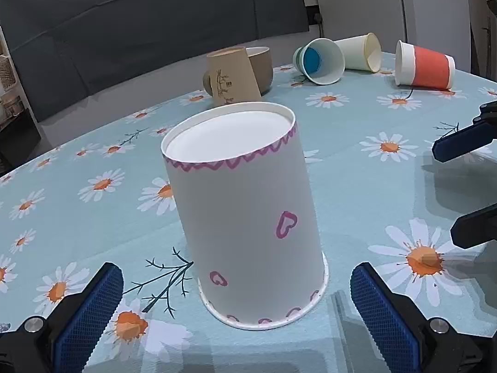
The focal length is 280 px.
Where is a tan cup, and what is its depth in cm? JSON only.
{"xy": [229, 67], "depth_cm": 32.3}
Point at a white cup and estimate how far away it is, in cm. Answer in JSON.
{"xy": [363, 52], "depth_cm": 41.0}
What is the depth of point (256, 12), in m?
0.961
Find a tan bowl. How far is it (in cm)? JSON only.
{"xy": [260, 57], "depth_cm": 37.7}
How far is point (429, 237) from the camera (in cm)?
14.5
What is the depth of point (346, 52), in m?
0.439
